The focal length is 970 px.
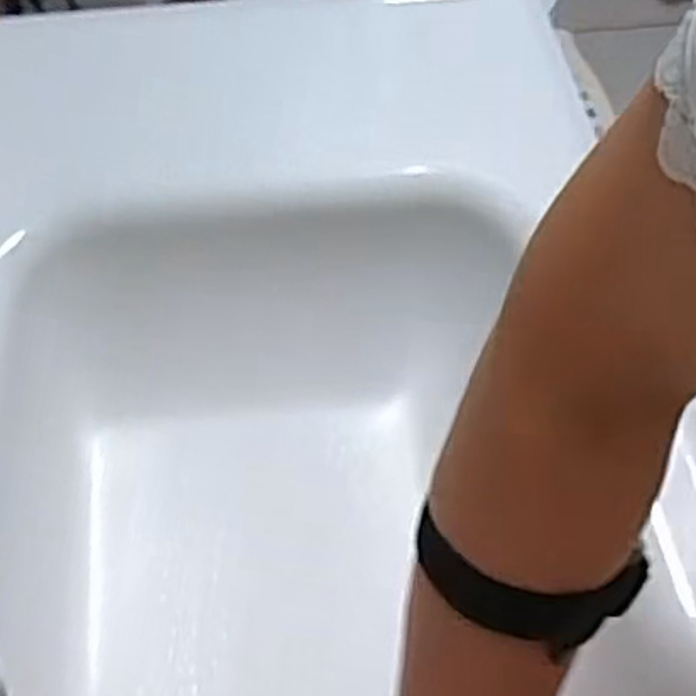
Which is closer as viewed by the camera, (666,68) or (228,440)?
(666,68)

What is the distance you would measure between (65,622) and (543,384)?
0.386m

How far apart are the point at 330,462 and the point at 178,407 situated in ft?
0.345

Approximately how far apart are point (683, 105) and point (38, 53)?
57.8cm

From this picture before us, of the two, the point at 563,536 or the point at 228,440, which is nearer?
the point at 563,536

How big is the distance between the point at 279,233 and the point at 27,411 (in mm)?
192

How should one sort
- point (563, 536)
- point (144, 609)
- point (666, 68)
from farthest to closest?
1. point (144, 609)
2. point (563, 536)
3. point (666, 68)

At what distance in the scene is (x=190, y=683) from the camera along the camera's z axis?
58.9 centimetres

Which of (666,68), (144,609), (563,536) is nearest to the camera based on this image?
(666,68)

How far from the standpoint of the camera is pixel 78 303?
0.617m

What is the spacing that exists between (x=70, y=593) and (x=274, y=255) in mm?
238

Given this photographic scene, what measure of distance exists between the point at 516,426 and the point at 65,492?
37.5cm

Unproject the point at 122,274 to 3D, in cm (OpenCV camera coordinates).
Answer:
(-14.6, -4.9, 62.1)

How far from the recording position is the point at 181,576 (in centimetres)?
61.5

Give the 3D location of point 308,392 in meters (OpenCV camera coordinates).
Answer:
(-0.027, 0.027, 0.648)

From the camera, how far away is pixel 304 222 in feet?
2.026

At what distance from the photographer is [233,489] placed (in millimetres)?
637

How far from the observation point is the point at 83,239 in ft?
2.001

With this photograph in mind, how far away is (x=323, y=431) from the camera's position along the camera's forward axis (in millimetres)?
649

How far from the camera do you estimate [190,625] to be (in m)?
0.604

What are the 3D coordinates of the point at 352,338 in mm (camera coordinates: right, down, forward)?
(2, -9, 643)

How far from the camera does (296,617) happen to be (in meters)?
0.618
